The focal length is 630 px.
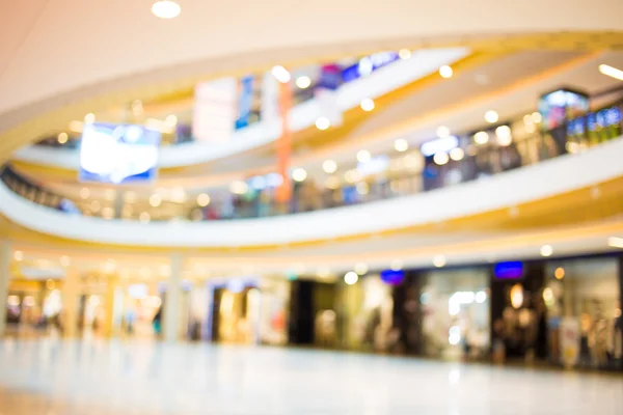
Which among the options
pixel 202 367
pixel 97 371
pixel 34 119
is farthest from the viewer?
pixel 202 367

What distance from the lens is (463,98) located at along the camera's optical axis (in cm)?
1869

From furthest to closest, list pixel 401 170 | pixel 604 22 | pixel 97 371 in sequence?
pixel 401 170 → pixel 97 371 → pixel 604 22

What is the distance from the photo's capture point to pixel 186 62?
550 centimetres

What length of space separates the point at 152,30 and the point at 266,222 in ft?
56.1

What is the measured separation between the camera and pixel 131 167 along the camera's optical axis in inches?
578

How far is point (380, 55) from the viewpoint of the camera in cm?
2106

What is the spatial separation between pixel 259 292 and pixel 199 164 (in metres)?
7.02

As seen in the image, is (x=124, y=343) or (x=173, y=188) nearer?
(x=124, y=343)

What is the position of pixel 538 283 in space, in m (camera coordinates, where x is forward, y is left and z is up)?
(19.17, -6.91, -2.33)

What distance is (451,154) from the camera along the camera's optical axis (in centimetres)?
2027

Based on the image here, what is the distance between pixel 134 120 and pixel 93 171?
1683cm

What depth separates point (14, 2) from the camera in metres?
4.56

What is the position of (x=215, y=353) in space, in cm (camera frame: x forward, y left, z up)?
(1981, 302, -459)

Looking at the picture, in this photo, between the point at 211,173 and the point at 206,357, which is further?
the point at 211,173

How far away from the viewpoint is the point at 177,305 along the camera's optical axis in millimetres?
25844

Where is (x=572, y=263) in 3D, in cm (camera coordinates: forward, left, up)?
(1831, -760, -162)

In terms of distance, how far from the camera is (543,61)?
15617 millimetres

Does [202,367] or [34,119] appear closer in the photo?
[34,119]

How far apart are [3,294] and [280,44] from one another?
20913 mm

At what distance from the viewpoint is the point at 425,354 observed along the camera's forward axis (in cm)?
2300

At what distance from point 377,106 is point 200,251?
982 centimetres

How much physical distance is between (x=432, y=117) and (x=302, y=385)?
11.6 m
